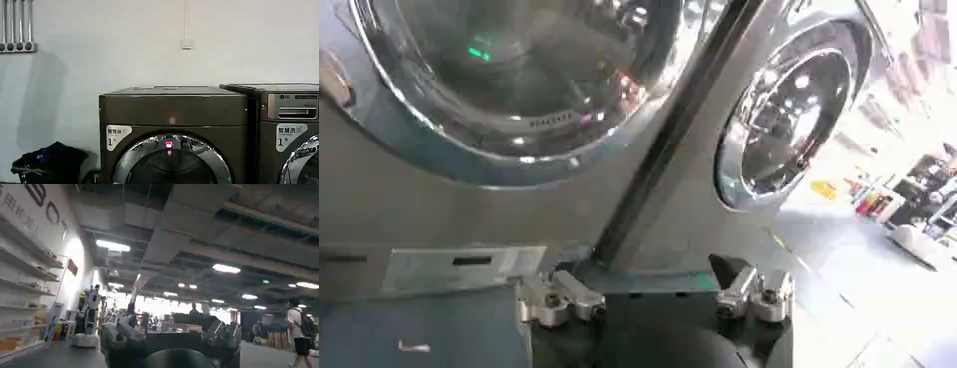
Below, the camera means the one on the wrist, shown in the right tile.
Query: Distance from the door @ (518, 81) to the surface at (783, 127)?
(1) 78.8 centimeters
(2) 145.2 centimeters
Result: 1
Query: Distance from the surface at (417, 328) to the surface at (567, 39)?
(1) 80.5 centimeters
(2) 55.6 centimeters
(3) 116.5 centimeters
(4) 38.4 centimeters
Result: 2
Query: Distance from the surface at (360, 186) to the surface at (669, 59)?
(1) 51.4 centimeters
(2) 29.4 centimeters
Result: 1
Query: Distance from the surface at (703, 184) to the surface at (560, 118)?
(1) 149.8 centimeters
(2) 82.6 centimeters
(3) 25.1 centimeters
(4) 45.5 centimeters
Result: 4
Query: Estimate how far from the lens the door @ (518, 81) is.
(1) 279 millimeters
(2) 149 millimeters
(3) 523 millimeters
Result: 3
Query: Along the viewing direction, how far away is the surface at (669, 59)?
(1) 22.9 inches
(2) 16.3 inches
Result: 1
